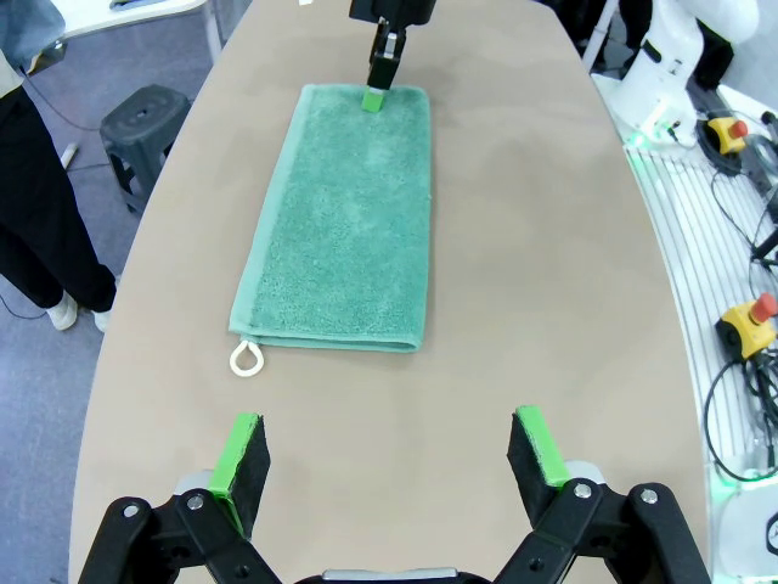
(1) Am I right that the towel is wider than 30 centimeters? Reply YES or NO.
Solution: NO
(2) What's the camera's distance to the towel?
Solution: 43.6 centimeters
